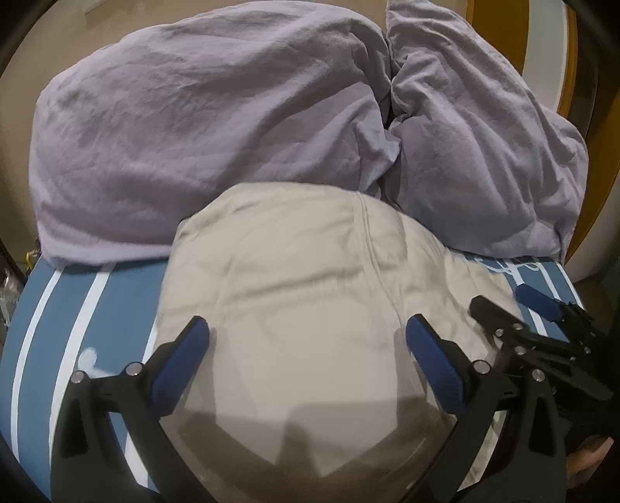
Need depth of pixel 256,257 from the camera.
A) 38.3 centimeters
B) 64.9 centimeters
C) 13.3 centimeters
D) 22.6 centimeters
C

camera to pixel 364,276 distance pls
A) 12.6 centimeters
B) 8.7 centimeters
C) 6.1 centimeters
A

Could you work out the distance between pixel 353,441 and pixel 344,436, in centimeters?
0.5 centimeters.

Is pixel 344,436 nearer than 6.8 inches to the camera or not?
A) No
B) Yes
B

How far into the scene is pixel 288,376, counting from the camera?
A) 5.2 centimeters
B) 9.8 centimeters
B

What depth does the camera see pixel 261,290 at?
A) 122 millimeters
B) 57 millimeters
A

